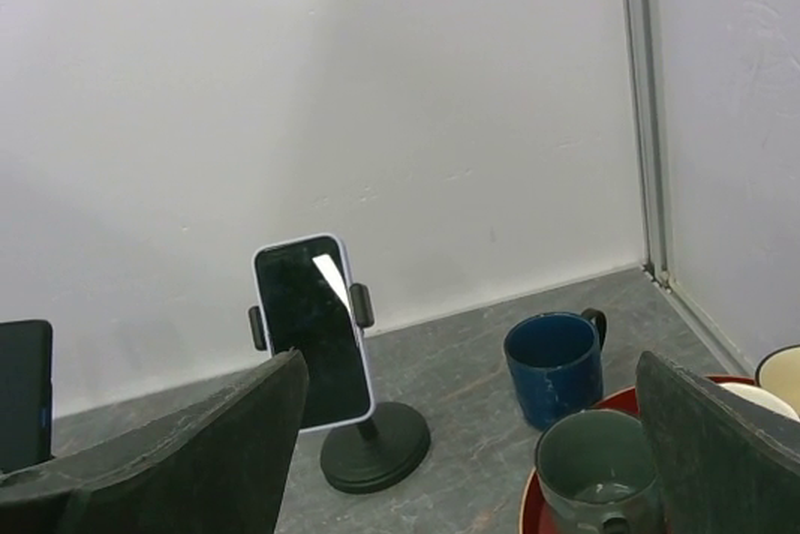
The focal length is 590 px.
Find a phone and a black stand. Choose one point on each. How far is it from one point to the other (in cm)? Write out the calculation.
Phone: at (304, 278), depth: about 45.4 cm
Black stand: at (367, 455), depth: about 56.8 cm
Gap across the image: about 17.3 cm
Depth gap = 56.8 - 45.4 = 11.4 cm
Straight-line distance = sqrt(gap across the image^2 + depth gap^2) = sqrt(17.3^2 + 11.4^2) = 20.7 cm
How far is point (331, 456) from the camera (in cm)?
58.0
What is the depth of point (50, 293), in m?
0.73
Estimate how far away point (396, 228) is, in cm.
75.9
